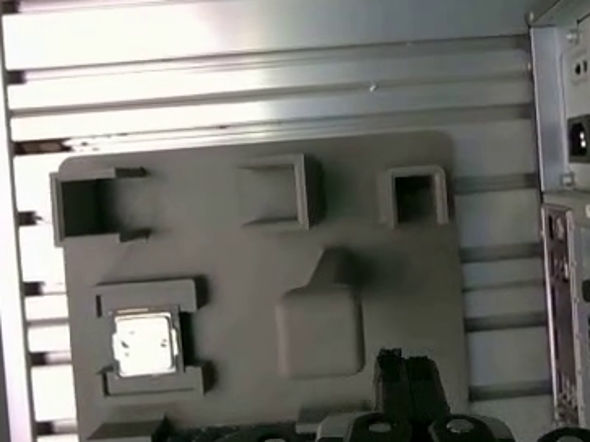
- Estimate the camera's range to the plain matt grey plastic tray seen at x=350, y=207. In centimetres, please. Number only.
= 36
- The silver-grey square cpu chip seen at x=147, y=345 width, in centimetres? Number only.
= 3
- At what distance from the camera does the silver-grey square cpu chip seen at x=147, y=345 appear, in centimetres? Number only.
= 34
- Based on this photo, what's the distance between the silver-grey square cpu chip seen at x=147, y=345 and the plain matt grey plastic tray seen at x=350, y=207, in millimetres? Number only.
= 132
